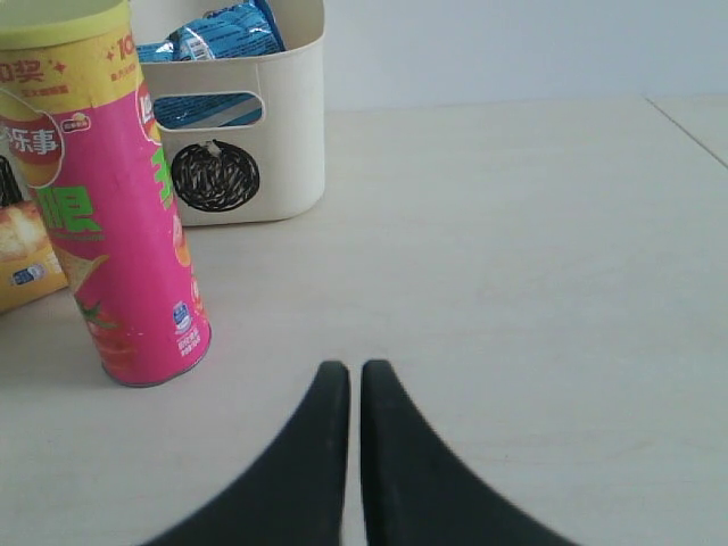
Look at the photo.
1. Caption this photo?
A gripper reaches over a pale tabletop with snacks and a white bin at the left.
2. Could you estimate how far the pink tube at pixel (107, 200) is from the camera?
10.3 inches.
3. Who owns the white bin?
Can't tell from the photo.
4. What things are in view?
A pink and yellow canister, a white bin holding blue packages, an orange package and dark gripper fingers are in view on a pale table.
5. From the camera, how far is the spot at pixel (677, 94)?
25.7 inches.
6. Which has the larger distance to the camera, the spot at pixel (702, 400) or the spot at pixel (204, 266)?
The spot at pixel (204, 266).
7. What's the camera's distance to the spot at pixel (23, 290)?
15.0 inches.
